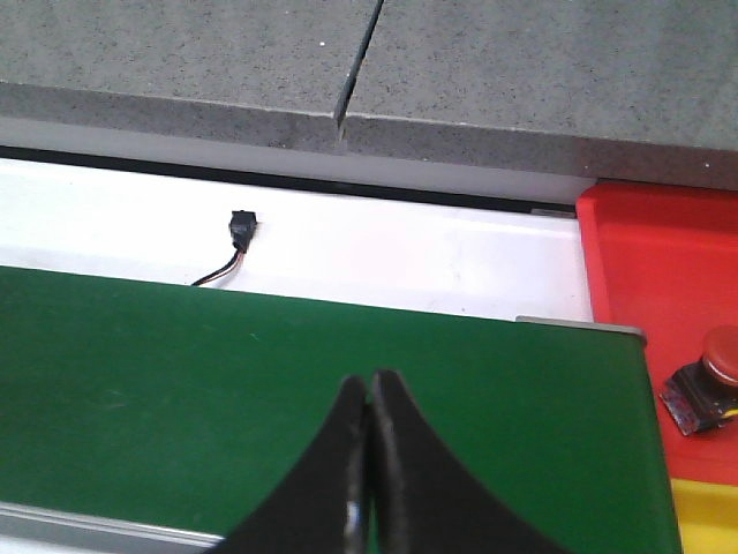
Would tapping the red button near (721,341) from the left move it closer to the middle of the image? no
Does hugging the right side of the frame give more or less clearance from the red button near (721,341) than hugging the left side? less
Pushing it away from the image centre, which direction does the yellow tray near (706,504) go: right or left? right
